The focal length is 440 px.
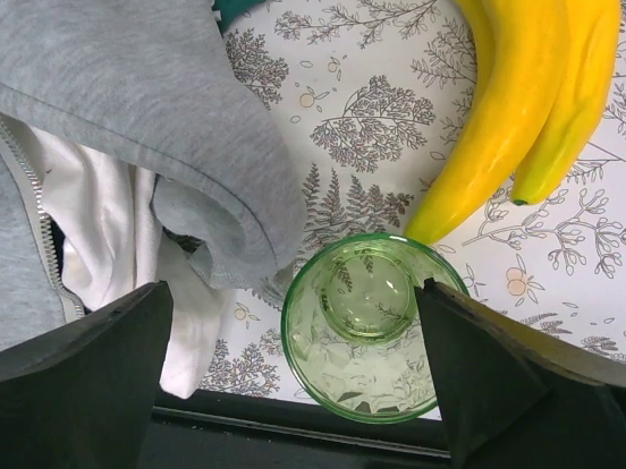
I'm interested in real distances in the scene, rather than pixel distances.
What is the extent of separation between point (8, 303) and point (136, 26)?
14.8cm

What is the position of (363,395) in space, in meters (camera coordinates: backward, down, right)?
(-0.213, 0.078, 0.024)

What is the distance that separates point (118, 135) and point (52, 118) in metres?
0.022

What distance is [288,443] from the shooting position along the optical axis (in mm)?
294

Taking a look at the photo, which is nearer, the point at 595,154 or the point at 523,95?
the point at 523,95

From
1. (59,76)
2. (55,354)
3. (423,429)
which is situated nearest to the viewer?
(55,354)

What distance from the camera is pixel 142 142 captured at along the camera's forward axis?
15.5 cm

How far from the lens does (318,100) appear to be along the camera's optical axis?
279mm

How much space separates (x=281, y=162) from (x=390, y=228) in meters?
0.113

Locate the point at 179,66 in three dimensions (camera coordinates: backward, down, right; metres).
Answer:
(-0.184, -0.071, -0.056)

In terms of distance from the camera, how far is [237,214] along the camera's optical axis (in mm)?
163

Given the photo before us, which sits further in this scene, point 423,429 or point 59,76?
point 423,429

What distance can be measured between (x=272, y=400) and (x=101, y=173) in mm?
184

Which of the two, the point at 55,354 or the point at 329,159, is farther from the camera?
the point at 329,159

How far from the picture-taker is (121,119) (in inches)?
6.06

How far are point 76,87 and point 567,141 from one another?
21.2 cm

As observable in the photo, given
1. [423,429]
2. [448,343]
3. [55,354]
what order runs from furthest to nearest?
[423,429] > [448,343] > [55,354]

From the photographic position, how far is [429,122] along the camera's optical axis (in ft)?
0.898

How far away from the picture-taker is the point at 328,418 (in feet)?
0.955

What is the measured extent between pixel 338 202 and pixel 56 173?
0.517 feet

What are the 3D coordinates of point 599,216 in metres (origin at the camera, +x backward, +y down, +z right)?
(-0.268, -0.010, 0.171)

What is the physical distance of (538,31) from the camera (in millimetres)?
200

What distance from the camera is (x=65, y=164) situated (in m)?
0.187
